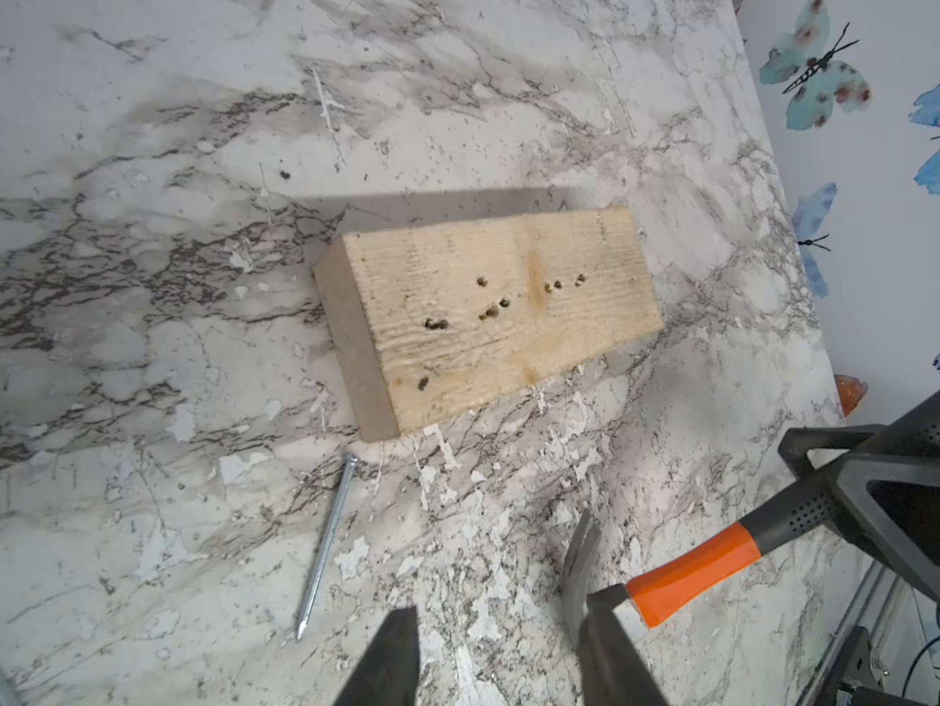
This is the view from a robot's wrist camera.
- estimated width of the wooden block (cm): 8
